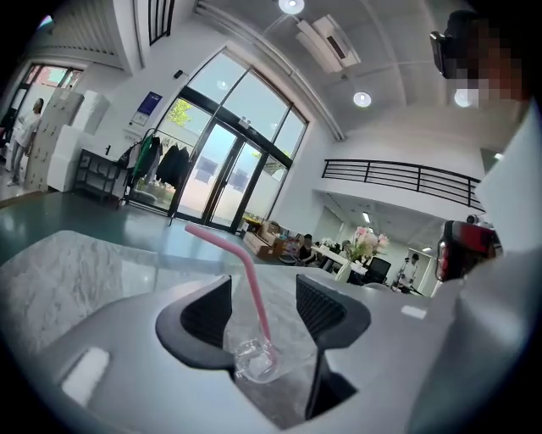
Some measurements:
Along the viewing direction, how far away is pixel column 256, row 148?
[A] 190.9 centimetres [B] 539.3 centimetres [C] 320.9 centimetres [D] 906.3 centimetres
[C] 320.9 centimetres
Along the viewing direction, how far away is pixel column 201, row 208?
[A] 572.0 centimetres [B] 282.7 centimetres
[B] 282.7 centimetres
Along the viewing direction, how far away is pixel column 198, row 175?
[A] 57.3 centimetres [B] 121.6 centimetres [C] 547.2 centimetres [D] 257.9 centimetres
[D] 257.9 centimetres
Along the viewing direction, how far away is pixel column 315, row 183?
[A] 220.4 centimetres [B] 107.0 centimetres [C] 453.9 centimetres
[C] 453.9 centimetres
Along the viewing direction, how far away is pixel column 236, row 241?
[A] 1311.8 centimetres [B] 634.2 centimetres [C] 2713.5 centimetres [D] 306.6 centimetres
[D] 306.6 centimetres
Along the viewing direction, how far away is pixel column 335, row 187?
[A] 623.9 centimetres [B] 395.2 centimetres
[B] 395.2 centimetres
